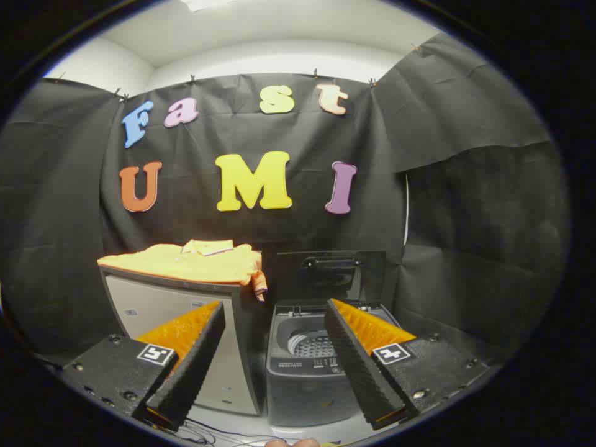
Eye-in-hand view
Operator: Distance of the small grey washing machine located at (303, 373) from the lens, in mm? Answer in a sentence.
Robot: Measured from the camera, the small grey washing machine located at (303, 373) is 335 mm away.
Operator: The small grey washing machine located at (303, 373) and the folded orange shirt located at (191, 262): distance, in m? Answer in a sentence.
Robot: The distance separating the small grey washing machine located at (303, 373) and the folded orange shirt located at (191, 262) is roughly 0.410 m.
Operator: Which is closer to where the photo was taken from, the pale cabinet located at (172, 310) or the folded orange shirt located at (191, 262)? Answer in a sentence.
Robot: Weighing the pale cabinet located at (172, 310) against the folded orange shirt located at (191, 262) for camera distance, the nearer is the pale cabinet.
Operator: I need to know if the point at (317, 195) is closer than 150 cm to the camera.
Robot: yes
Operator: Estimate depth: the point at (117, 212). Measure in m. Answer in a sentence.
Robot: Relative to the camera, the point at (117, 212) sits at a depth of 0.853 m.
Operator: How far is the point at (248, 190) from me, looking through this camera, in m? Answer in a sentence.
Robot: Seen from the camera, the point at (248, 190) lies at a depth of 0.924 m.
